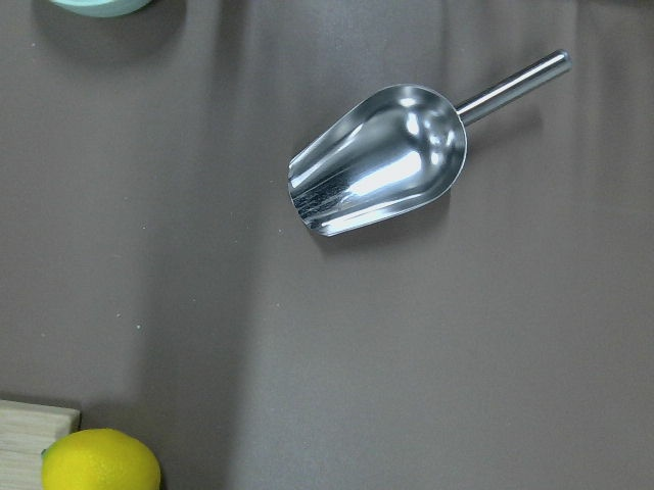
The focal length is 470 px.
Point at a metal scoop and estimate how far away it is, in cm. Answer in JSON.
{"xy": [378, 164], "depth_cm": 38.2}
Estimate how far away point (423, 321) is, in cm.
40.2
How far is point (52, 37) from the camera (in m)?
0.41
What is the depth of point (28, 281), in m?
0.40
